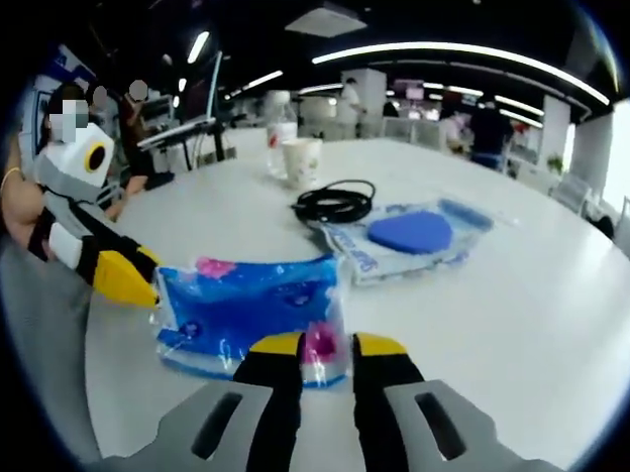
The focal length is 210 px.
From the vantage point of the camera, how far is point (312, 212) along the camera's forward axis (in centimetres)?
23.9

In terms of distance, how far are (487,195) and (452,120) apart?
2.35m

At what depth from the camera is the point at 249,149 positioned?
6.319 feet

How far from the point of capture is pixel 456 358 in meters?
0.10

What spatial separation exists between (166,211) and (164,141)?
13.93 inches

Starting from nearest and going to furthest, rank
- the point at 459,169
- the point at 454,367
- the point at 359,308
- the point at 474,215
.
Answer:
the point at 454,367
the point at 359,308
the point at 474,215
the point at 459,169

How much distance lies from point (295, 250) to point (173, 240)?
16.7 centimetres

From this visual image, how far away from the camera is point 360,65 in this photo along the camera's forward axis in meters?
4.05

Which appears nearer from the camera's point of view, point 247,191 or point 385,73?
point 247,191

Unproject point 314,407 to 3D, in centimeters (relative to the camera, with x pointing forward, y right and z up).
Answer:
(8.9, -0.2, -9.4)

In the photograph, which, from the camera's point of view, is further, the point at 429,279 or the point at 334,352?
the point at 429,279

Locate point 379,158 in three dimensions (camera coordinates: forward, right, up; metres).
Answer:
(0.590, 0.189, 0.231)

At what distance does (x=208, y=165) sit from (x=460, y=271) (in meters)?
0.69

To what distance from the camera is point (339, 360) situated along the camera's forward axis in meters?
0.11

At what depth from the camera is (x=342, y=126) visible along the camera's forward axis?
3.31m

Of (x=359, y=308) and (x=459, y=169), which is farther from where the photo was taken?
(x=459, y=169)

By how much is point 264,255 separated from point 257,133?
2.04 m

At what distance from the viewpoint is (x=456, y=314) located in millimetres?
134

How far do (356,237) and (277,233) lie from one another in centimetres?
8.9

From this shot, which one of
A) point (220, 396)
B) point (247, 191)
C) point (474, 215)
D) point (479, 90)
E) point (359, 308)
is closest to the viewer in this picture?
point (220, 396)

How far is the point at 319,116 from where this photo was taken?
467.2 cm

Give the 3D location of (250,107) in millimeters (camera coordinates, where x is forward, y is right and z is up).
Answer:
(4782, -1742, 3419)

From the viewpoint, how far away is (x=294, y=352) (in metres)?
0.09
